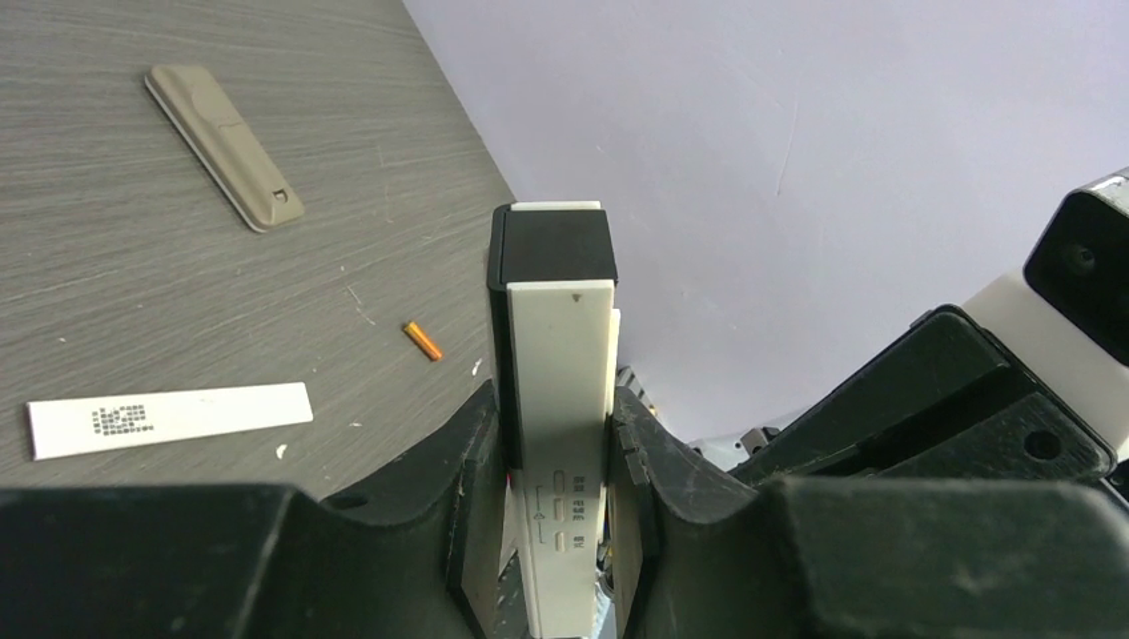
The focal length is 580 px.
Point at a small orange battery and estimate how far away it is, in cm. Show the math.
Position in the image: (413, 329)
Edge pixels: (406, 324), (439, 358)
Size in the image = √((439 - 406)² + (358 - 324)²) = 47 px
Physical size ≈ 4.4 cm
Depth = focal length · physical size / size in the image = 580 · 4.4 / 47 = 54.3 cm
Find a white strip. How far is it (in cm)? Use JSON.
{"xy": [92, 425], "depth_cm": 29.2}
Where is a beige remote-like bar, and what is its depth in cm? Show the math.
Position in the image: (181, 85)
Edge pixels: (201, 160), (246, 127)
Size in the image = √((246 - 201)² + (160 - 127)²) = 56 px
Physical size ≈ 4.2 cm
Depth = focal length · physical size / size in the image = 580 · 4.2 / 56 = 43.5 cm
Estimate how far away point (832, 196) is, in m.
0.714
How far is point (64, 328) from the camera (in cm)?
30.2
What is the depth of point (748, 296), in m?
0.780
